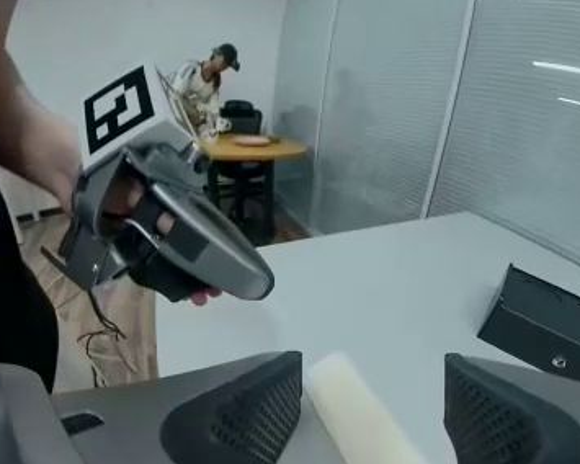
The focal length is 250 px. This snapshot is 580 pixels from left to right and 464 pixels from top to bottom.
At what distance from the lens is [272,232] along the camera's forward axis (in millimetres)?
2286

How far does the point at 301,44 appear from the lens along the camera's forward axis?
2.04 meters

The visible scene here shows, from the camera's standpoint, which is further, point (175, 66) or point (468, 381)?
point (175, 66)

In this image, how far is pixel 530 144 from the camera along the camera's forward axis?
56.9 centimetres

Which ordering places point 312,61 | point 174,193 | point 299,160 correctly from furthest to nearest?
1. point 299,160
2. point 312,61
3. point 174,193

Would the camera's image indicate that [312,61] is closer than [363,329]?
No

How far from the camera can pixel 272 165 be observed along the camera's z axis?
1981 millimetres

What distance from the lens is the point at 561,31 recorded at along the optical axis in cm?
35.6

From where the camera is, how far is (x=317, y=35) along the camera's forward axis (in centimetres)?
176.4

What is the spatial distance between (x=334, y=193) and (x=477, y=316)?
1586mm

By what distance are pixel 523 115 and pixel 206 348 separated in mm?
1109

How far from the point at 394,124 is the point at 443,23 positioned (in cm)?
56.7

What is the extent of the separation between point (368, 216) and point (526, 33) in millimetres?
1260

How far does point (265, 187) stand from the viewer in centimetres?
206.7

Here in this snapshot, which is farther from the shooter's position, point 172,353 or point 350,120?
point 350,120

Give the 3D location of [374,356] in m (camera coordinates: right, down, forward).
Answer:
(0.104, 0.168, 0.294)

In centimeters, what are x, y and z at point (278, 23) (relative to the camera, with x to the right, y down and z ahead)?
(-28.4, -237.1, 244.3)

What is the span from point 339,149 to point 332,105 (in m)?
0.35

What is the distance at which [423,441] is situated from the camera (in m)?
0.19

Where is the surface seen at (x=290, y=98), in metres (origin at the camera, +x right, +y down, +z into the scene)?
(-0.056, -1.341, 2.392)

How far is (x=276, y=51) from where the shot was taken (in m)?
2.59

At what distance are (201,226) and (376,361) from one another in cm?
27.0

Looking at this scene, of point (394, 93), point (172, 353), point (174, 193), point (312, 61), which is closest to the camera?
point (174, 193)
